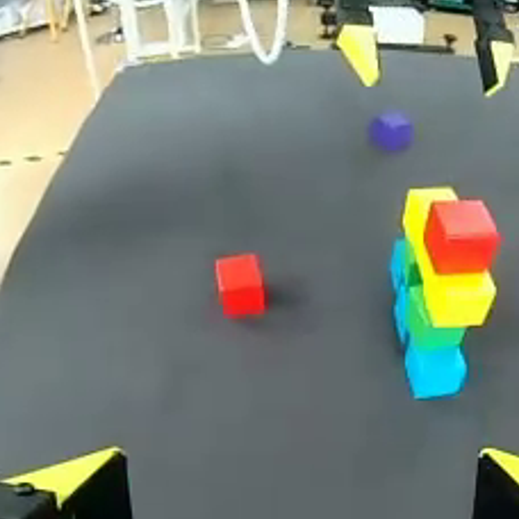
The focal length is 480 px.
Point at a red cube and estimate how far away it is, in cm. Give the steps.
Pixel: (458, 237)
Opposite edges: (462, 201), (462, 272)
Size in the image = 272 - 201 = 71 px
Physical size ≈ 3.7 cm
Distance = focal length * physical size / size in the image = 480 * 3.7 / 71 = 25.0 cm
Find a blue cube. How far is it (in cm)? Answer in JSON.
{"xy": [433, 372], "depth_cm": 29.2}
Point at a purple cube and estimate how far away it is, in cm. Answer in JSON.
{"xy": [392, 133], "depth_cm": 48.3}
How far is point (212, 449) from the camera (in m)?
0.28
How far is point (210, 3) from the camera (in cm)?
345.1
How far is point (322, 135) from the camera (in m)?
0.52
